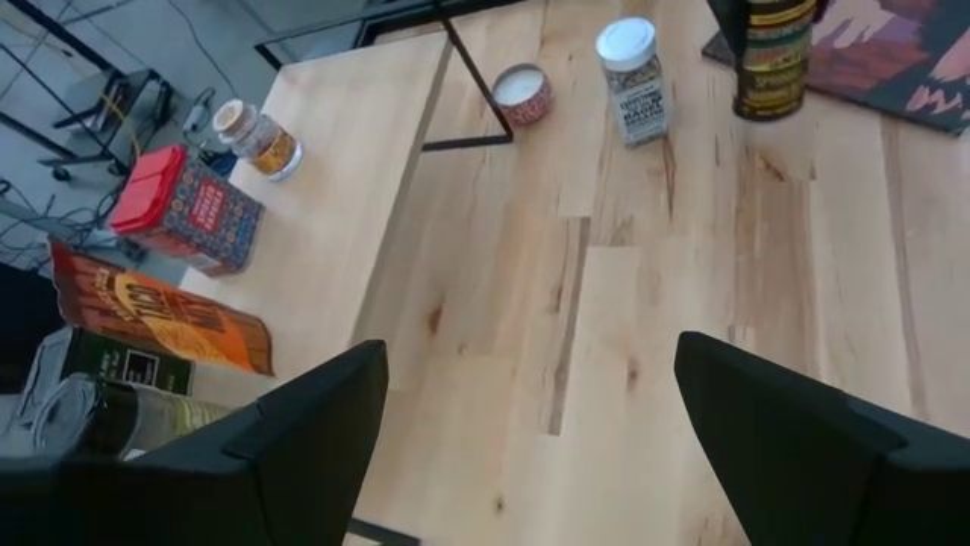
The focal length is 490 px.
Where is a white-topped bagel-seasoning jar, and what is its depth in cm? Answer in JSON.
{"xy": [629, 76], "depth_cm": 39.1}
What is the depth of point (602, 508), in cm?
34.9
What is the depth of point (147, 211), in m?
0.320
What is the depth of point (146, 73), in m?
2.447
